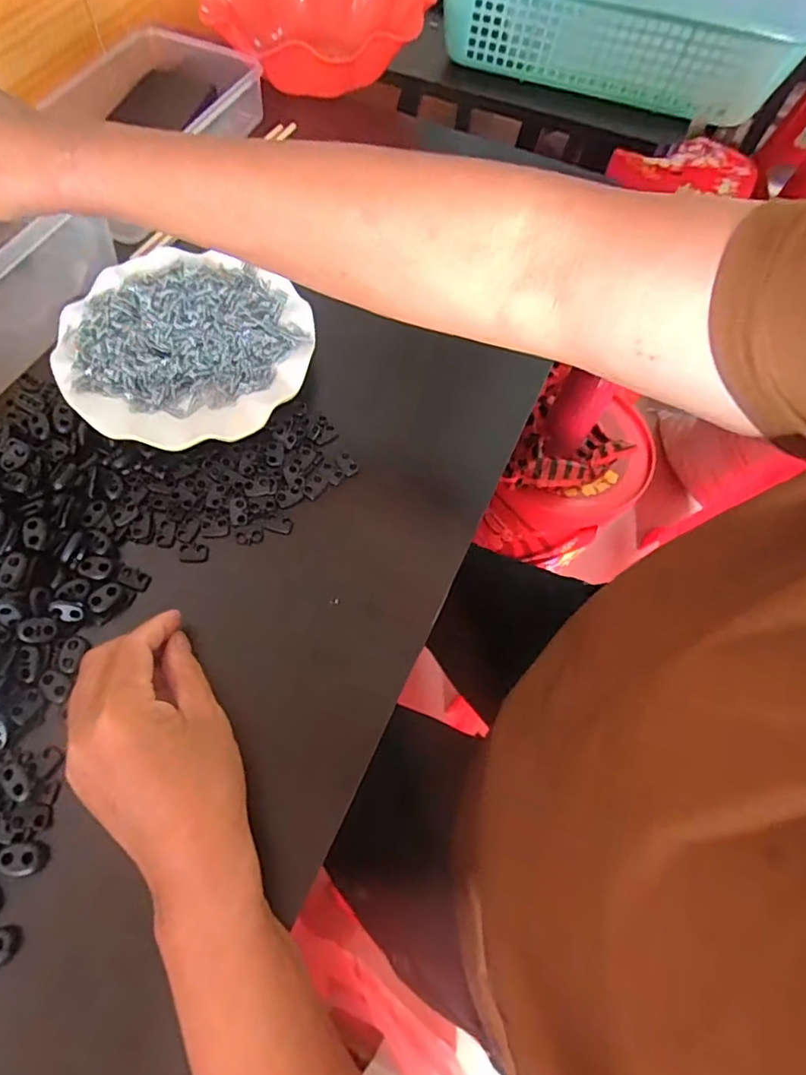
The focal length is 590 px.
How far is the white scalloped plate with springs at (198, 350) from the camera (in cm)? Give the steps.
Endpoints: (51, 351), (314, 351)
True span ≈ 19.3 cm
Apparent span = 314 − 51 = 263 px
Distance from the camera = focal length × true span ÷ apparent span = 590 × 19.3 ÷ 263 = 43.3 cm
